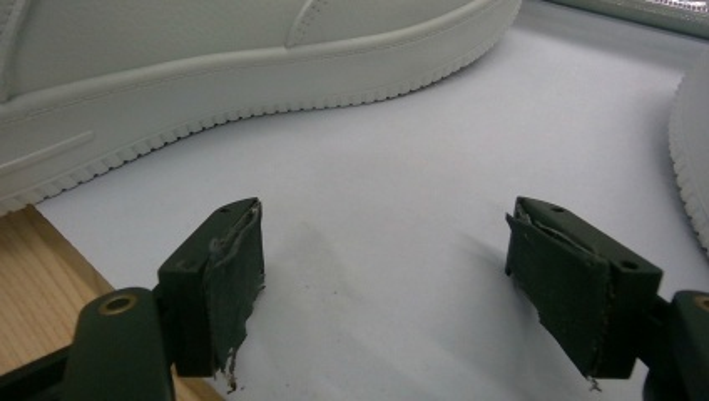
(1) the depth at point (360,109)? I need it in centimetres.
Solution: 15.5 centimetres.
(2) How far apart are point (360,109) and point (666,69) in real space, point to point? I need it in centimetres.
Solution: Roughly 14.8 centimetres.
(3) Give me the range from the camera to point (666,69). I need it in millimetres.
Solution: Looks like 171 millimetres.
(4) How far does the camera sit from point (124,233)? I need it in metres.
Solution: Maybe 0.117 metres.
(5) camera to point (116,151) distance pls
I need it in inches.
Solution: About 5.0 inches.
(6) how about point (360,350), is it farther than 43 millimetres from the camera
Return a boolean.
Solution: true
